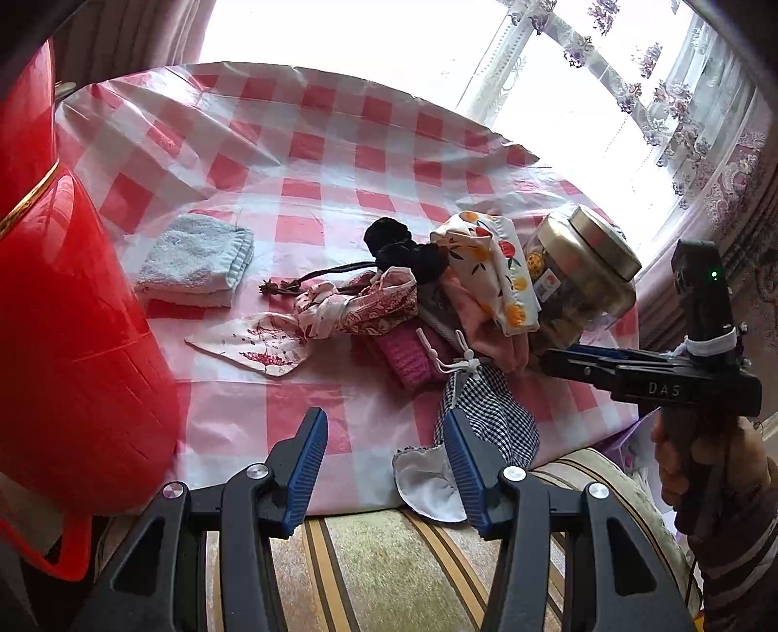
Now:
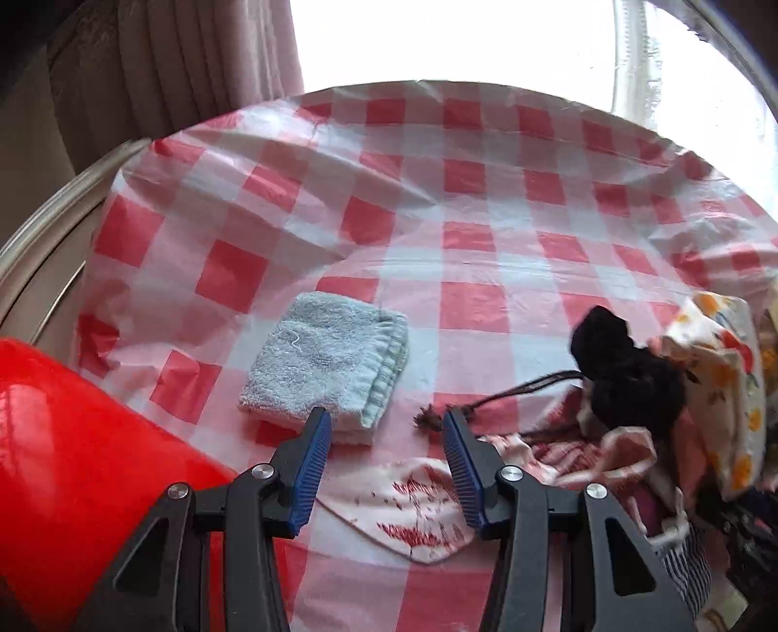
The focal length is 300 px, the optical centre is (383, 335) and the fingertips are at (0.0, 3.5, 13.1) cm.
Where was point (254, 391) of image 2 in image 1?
[149, 272]
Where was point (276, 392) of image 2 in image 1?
[166, 270]
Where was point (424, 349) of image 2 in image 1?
[264, 252]
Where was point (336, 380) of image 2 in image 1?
[207, 261]
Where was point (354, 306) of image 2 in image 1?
[218, 221]
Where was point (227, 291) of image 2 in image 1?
[120, 215]
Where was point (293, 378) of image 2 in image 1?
[177, 262]
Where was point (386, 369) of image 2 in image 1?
[240, 258]
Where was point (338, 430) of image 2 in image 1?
[209, 291]
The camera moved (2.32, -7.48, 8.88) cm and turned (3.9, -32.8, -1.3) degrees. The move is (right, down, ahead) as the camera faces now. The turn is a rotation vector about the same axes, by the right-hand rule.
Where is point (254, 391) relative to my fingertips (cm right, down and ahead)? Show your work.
Same point in image 1: (149, 272)
Lens distortion: too large to triangulate
Depth: about 17.6 cm
Right of the camera: about -8.2 cm
Down from the camera: about 3.5 cm
Offset = (right, down, depth) - fingertips = (-8.2, 3.5, 17.6) - (0.0, 3.5, 13.1) = (-8.2, 0.0, 4.5) cm
Would closing now pinch that exact spot? no
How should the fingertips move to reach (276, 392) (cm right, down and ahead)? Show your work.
Same point in image 1: (166, 270)
Lens distortion: too large to triangulate
Depth: about 17.3 cm
Right of the camera: about -6.5 cm
Down from the camera: about 3.5 cm
Offset = (right, down, depth) - fingertips = (-6.5, 3.5, 17.3) - (0.0, 3.5, 13.1) = (-6.5, 0.0, 4.2) cm
Would closing now pinch that exact spot? no
